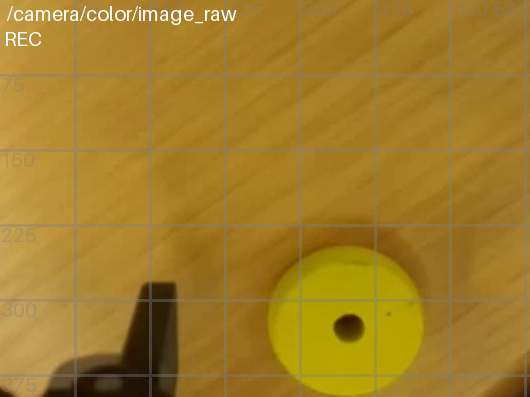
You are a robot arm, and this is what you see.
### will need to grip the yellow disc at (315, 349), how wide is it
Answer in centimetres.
3.7 cm

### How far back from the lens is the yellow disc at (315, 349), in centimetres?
17.4 cm

